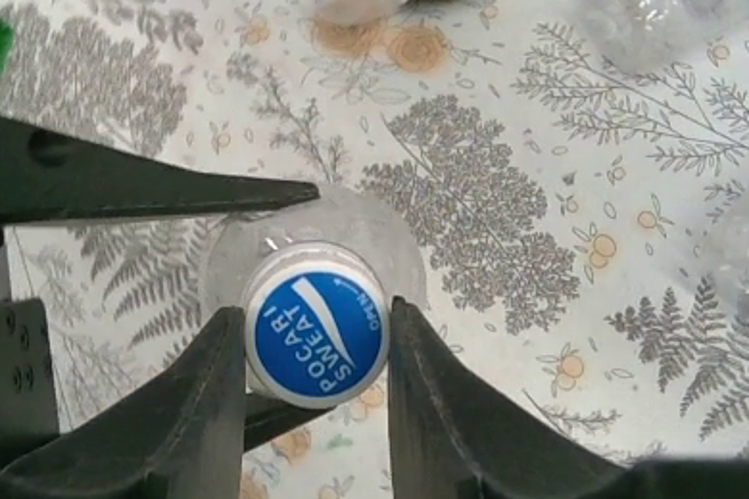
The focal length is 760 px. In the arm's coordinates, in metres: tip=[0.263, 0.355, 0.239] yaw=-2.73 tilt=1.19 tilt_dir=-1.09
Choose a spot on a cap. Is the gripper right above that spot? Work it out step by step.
Cap: pixel (315, 300)
Where the gripper would land: (320, 324)
Error right in the picture: about 0.000 m
Error up in the picture: about 0.003 m
Picture right, in the arm's axes = (cos(yaw), sin(yaw)) = (cos(-2.73), sin(-2.73)) = (-0.916, -0.400)
Picture up, in the arm's axes = (-sin(yaw), cos(yaw)) = (0.400, -0.916)
Move = error right * picture right + error up * picture up = 0.000 * (-0.916, -0.400) + 0.003 * (0.400, -0.916) = (0.001, -0.003) m
New position = tip + move = (0.263, 0.355) + (0.001, -0.003) = (0.264, 0.352) m
Length of the move = sqrt(0.001^2 + (-0.003)^2) = 0.003 m
Lined up (within 0.02 m)? 0.003 < 0.02, so yes
